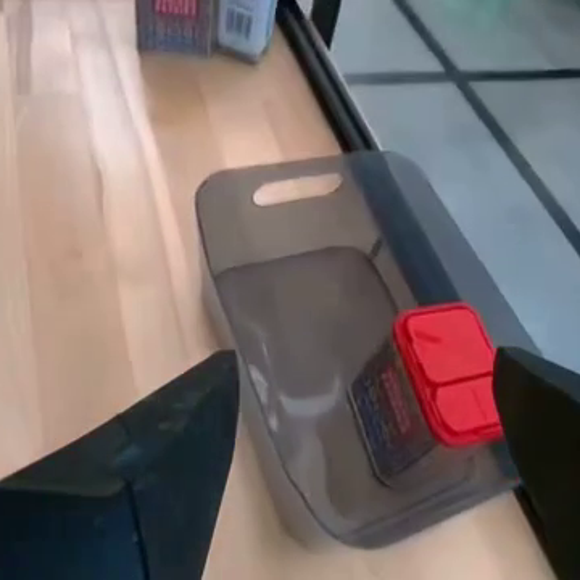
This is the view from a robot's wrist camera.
The dark smoky tray at (329,290) lies ahead of the gripper tips, along the gripper axis, by 236 mm.
